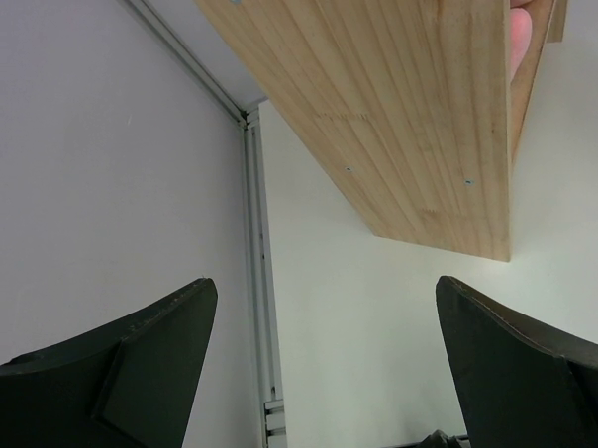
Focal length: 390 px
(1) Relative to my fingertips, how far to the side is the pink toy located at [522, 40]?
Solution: 16.1 centimetres right.
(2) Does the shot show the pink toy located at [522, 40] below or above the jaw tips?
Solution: Above.
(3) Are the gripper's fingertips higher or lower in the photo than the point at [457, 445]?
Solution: Higher.
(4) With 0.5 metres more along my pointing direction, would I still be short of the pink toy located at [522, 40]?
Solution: No.
